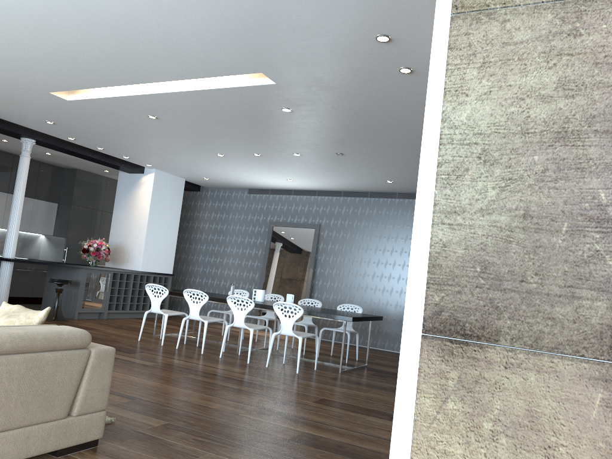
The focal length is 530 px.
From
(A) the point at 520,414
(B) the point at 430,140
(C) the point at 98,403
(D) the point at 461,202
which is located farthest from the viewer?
(C) the point at 98,403

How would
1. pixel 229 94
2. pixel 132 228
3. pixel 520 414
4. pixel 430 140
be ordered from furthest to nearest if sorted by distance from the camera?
pixel 132 228, pixel 229 94, pixel 430 140, pixel 520 414

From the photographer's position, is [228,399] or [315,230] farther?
[315,230]

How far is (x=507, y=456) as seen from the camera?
143 centimetres

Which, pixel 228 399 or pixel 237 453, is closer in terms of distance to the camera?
pixel 237 453

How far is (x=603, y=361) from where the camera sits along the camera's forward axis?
53.7 inches

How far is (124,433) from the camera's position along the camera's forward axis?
11.3ft

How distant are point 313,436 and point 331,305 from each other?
662 centimetres

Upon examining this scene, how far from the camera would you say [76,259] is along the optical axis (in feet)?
38.6

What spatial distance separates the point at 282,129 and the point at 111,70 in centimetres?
223

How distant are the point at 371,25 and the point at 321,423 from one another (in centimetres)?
308

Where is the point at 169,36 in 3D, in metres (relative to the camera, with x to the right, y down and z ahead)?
(-1.13, -1.60, 4.39)

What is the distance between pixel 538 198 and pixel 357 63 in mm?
3307

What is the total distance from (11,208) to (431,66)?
8020 millimetres

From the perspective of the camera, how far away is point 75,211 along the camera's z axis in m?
11.7

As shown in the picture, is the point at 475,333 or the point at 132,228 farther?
the point at 132,228

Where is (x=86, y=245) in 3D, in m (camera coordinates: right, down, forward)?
(-4.06, 0.29, 9.80)

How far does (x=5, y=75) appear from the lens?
5.89 m

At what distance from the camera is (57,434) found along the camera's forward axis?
288 cm

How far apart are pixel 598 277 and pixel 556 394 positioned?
329 millimetres

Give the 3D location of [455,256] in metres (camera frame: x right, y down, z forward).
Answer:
(0.44, 0.08, 1.57)

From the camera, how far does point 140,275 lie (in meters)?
10.5

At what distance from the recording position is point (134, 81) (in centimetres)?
560
